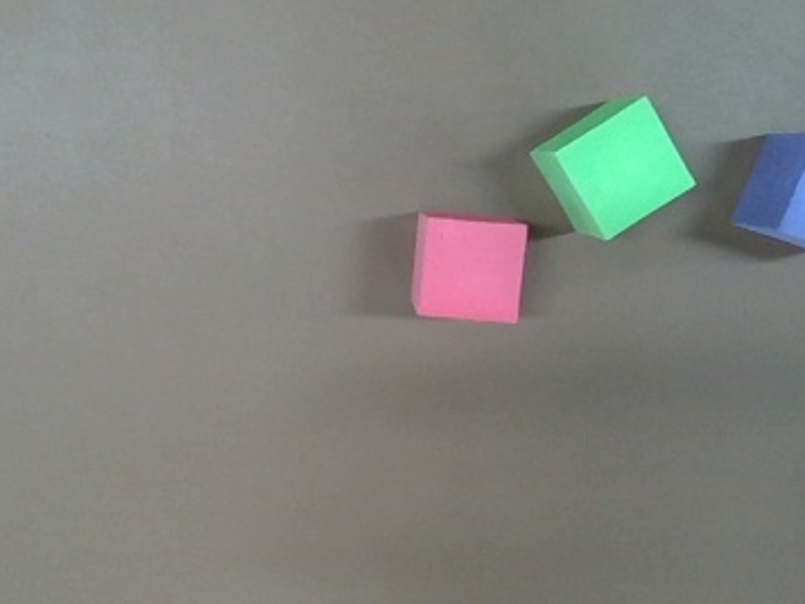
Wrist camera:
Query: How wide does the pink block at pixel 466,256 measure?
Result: Somewhere near 64 mm.
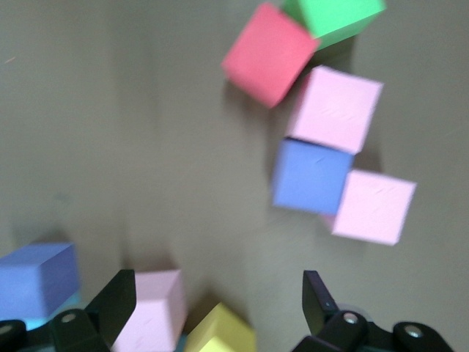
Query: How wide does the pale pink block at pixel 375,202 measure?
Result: Somewhere near 62 mm.
